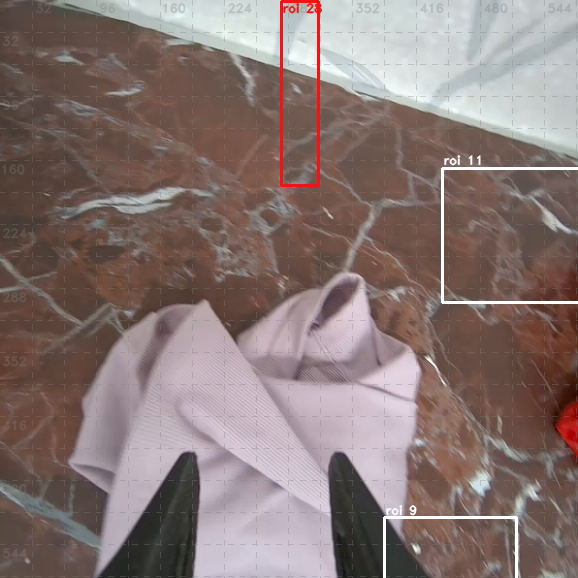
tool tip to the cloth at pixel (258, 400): 0.100 m
